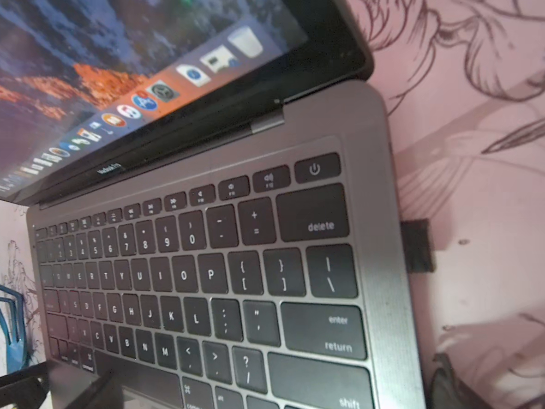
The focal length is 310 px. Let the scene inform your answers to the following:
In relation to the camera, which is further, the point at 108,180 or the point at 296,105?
the point at 108,180

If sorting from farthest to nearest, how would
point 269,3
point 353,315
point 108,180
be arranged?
point 108,180 > point 353,315 > point 269,3

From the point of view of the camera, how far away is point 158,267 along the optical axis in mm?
159

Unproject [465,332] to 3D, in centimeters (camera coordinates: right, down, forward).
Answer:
(5.6, 3.5, 8.9)

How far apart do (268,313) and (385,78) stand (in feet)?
0.285

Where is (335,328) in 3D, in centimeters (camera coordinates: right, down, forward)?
(2.1, 3.9, 10.3)

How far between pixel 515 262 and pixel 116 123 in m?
0.145

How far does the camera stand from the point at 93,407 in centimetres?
8.0

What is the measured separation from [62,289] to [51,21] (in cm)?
20.8

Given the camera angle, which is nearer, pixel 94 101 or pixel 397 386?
pixel 397 386

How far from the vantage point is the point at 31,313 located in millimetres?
308

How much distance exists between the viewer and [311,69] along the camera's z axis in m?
0.094

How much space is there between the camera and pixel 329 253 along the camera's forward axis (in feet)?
0.336

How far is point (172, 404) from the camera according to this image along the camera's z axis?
0.526ft

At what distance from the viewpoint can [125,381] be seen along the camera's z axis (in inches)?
7.39

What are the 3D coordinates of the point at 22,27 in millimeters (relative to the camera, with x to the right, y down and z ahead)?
(-70, -46, 89)

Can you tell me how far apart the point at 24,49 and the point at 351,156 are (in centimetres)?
10.5

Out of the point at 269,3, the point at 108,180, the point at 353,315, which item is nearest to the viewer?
the point at 269,3

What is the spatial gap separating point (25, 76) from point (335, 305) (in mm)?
129

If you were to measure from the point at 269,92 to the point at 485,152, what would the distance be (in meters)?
0.066

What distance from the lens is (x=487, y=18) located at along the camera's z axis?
82mm

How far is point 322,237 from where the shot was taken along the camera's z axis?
10.3 centimetres
